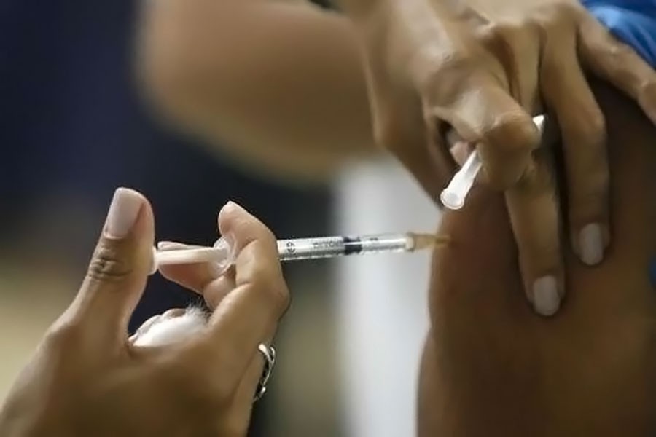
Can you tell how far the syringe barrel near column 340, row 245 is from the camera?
24.3 inches
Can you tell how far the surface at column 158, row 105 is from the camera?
30.3 inches
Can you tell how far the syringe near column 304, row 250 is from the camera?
23.6 inches
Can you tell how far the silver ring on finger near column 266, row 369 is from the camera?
20.8 inches
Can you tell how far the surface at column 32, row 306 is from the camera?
28.7 inches
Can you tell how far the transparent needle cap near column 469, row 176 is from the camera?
21.9 inches
